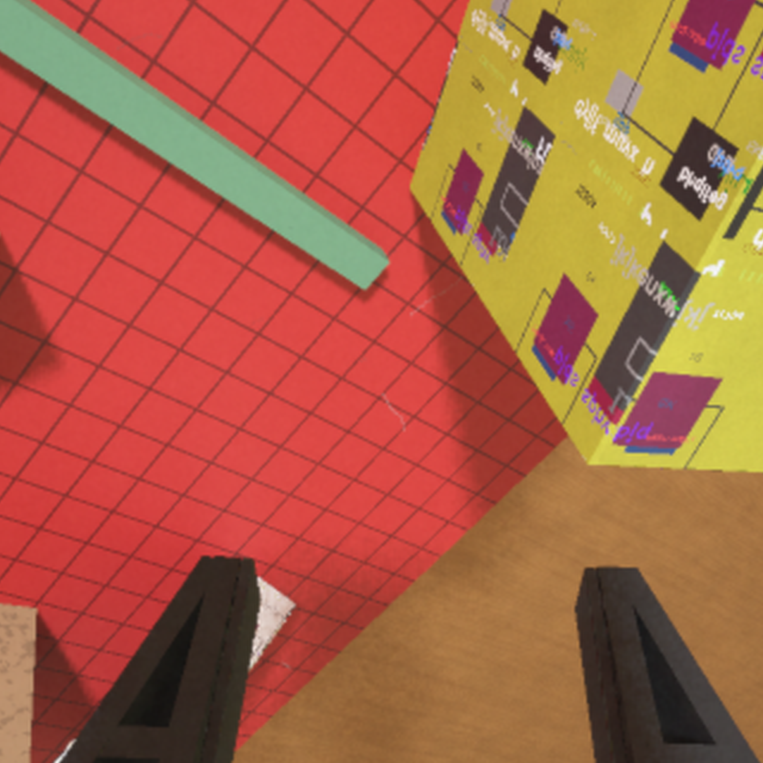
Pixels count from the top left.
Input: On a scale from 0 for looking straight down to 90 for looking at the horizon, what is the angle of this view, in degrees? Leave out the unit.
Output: 41
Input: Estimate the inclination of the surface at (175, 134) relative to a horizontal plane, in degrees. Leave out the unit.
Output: 1
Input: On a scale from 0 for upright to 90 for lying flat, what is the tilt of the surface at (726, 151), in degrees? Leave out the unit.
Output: 0
